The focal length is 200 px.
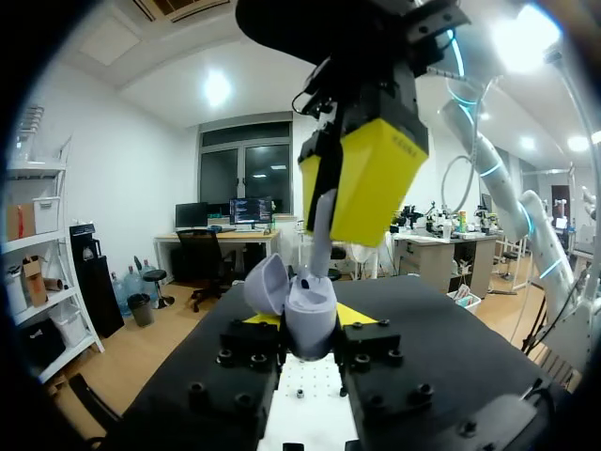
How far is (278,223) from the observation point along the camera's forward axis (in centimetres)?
279.2

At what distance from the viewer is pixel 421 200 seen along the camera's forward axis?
2.58m

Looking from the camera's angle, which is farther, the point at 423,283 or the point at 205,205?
the point at 205,205

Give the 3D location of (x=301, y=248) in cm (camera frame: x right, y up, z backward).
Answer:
(-9.5, -23.5, -248.0)

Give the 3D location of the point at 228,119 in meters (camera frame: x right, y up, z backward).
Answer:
(-1.326, 1.807, -2.692)

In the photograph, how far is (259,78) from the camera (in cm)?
169.2

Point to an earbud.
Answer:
(317,230)

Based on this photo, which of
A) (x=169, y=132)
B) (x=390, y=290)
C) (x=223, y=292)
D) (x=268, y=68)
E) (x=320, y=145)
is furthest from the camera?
(x=169, y=132)

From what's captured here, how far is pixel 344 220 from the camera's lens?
2.37 inches

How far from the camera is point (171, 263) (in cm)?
244.5

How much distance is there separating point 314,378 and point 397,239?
1.53m

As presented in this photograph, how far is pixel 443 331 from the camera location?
1.025ft

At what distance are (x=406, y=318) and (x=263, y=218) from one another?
2249mm

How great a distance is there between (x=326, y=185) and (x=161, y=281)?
3.02 m

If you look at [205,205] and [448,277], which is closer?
[448,277]

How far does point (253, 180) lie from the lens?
2.92m

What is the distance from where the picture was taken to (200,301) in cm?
184.9
